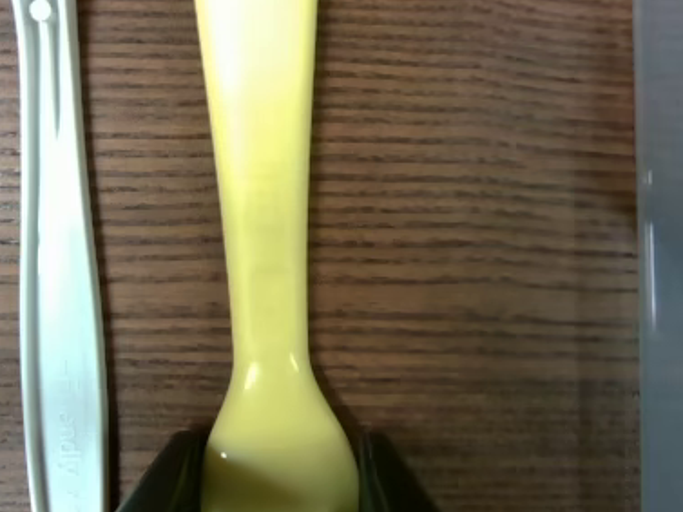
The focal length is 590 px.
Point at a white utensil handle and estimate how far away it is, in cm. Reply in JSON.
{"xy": [60, 333], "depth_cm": 9.5}
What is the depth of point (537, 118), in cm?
10.0
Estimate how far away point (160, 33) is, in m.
0.096
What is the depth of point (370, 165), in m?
0.099
